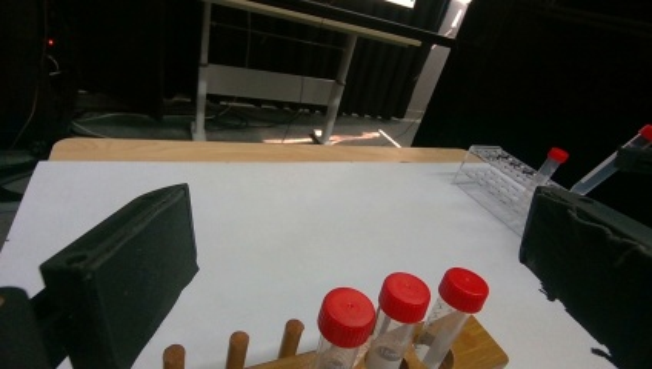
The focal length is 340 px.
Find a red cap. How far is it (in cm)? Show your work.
Position in the image: (403, 299)
Edge pixels: (381, 290), (428, 305)
Span in pixels = √((428 − 381)² + (305 − 290)²) = 49 px
Physical span ≈ 2.0 cm
Depth = focal length × physical span ÷ span in pixels = 340 × 2.0 ÷ 49 = 13.9 cm
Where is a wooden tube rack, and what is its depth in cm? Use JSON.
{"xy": [475, 352], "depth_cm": 18.3}
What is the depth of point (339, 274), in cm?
32.6
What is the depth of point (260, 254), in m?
0.322
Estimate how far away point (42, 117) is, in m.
1.194
